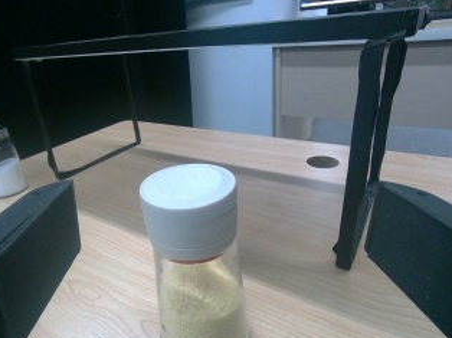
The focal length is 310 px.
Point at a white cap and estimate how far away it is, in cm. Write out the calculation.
Position in the image: (189, 192)
Opposite edges: (143, 212), (236, 212)
Size in pixels = 236 − 143 = 93 px
Physical size ≈ 6.1 cm
Distance = focal length × physical size / size in pixels = 310 × 6.1 / 93 = 20.3 cm
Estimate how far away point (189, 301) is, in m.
0.219
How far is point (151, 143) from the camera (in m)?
0.826
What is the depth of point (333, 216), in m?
0.444
